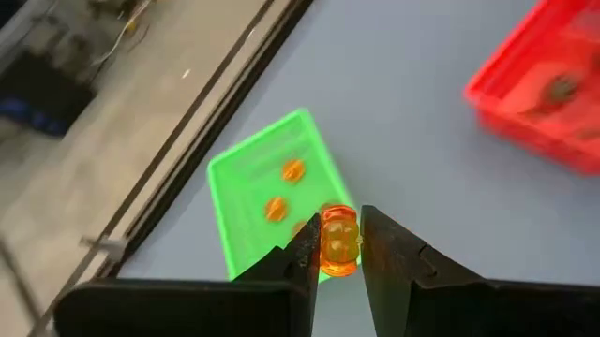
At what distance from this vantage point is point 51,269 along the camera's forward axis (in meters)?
1.614

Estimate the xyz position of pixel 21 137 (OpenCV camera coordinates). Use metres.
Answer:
(-2.105, -0.257, 2.246)

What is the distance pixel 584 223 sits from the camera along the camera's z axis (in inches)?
8.69

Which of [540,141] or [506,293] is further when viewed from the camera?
[540,141]

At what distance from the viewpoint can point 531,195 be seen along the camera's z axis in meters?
0.241

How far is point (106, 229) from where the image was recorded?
1535 mm

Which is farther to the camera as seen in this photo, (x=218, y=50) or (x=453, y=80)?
(x=218, y=50)

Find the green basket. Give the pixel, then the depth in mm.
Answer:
(246,188), 336 mm

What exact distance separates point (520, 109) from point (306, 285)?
29.1 cm

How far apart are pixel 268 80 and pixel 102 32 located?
2.445m

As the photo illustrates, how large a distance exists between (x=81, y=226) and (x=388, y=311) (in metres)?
2.026

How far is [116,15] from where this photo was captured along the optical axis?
221.7cm

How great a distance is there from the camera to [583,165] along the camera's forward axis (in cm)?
21.9

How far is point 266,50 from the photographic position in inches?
16.42

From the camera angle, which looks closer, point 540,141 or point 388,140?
point 540,141

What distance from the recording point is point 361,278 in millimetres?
264

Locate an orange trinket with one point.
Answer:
(337,240)

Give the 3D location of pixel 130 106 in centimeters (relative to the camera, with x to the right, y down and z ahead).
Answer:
(-108.6, -41.3, 190.5)

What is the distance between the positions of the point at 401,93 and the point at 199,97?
1557 mm
